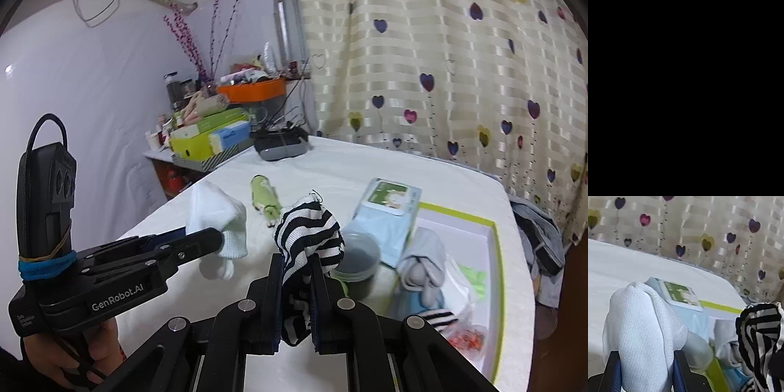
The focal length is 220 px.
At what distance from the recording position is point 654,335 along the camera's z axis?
10.4 centimetres

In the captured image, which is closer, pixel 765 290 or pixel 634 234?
pixel 634 234

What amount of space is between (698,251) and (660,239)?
17.2 centimetres

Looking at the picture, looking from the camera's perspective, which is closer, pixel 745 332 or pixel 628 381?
pixel 628 381

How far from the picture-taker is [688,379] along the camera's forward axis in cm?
9.1

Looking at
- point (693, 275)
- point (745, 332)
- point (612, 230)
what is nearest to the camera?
point (745, 332)

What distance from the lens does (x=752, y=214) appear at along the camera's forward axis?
0.91m

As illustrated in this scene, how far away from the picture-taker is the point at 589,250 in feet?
1.75

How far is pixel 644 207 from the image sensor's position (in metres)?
0.75

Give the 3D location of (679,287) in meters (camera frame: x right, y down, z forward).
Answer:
(-0.011, -0.011, 0.392)

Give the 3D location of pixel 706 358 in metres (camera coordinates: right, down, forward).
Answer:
(0.027, 0.081, 0.266)

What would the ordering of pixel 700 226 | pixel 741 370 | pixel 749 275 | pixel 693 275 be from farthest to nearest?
1. pixel 749 275
2. pixel 700 226
3. pixel 693 275
4. pixel 741 370

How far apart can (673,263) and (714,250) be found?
305mm

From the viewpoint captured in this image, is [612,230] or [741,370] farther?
[612,230]

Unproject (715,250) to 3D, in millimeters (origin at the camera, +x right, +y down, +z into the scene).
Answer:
(131, -187, 914)

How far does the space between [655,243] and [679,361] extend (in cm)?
80.7

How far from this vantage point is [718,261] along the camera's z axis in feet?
3.08

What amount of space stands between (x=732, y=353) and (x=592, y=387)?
24.2 centimetres

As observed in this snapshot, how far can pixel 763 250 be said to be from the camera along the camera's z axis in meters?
0.98

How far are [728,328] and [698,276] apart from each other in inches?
13.88

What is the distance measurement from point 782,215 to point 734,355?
852 mm

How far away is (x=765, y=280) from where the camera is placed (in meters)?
1.06

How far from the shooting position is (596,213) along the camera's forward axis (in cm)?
67.2
